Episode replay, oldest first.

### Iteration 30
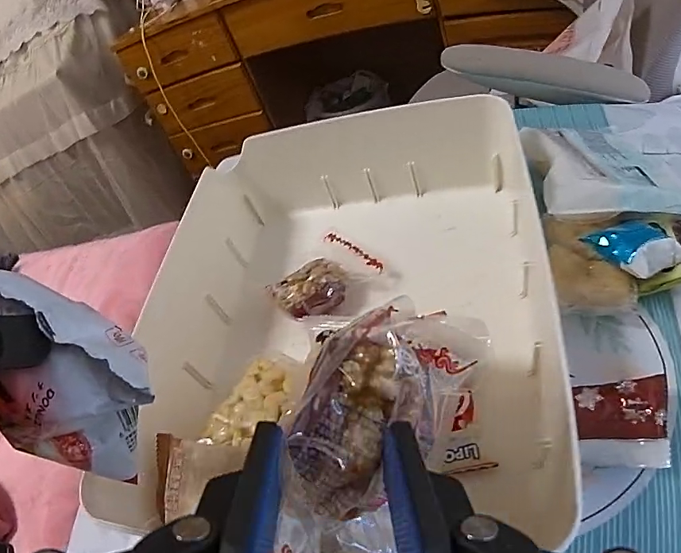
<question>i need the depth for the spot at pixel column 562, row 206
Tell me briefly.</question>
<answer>The spot at pixel column 562, row 206 sits about 28.4 centimetres away.</answer>
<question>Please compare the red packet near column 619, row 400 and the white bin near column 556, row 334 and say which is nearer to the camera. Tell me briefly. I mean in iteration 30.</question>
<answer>It looks like the white bin is nearer.</answer>
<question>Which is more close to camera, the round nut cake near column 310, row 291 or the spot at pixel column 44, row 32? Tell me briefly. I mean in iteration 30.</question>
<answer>The round nut cake near column 310, row 291 is in front.</answer>

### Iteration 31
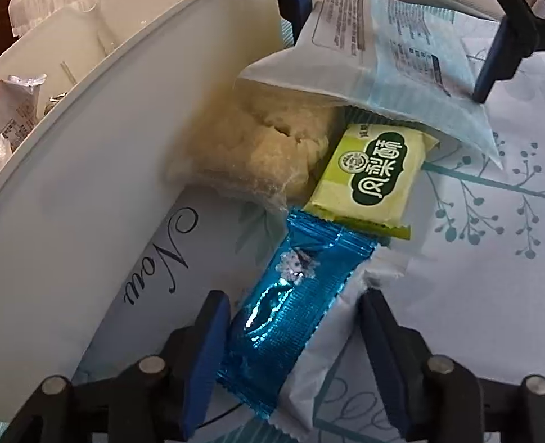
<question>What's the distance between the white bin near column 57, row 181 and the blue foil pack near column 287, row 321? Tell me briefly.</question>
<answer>It's about 9.3 centimetres.</answer>

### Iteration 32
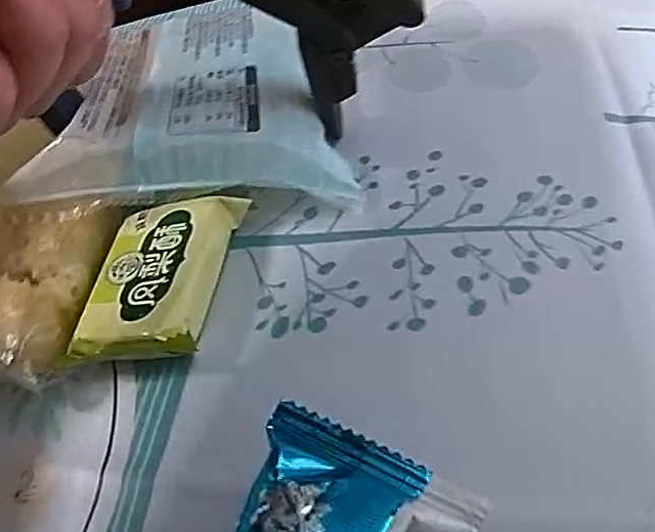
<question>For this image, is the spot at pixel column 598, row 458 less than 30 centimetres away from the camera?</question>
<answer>Yes.</answer>
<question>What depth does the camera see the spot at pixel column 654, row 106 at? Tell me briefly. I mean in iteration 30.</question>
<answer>Close to 41.7 centimetres.</answer>
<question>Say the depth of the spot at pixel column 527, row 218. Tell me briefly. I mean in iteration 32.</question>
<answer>Around 20.2 centimetres.</answer>
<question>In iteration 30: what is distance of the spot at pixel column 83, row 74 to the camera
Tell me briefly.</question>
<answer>Estimated at 117.3 centimetres.</answer>
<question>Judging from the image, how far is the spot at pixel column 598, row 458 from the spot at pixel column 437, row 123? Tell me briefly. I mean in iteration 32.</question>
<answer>It's about 14.6 centimetres.</answer>
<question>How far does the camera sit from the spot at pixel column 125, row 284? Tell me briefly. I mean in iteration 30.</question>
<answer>68.4 centimetres.</answer>
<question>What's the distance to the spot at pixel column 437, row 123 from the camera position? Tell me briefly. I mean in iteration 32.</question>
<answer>24.3 centimetres or so.</answer>
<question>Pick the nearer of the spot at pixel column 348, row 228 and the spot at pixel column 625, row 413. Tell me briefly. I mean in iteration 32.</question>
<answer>Looks like the spot at pixel column 625, row 413.</answer>
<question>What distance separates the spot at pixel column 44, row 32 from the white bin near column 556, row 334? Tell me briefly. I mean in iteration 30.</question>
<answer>The distance is about 153.7 centimetres.</answer>
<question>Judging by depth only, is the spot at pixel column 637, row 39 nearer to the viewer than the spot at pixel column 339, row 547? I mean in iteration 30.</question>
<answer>No.</answer>
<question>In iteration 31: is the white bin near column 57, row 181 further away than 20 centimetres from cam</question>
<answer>No.</answer>
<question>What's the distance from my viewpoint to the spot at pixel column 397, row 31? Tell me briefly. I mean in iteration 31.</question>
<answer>It's 17.1 centimetres away.</answer>
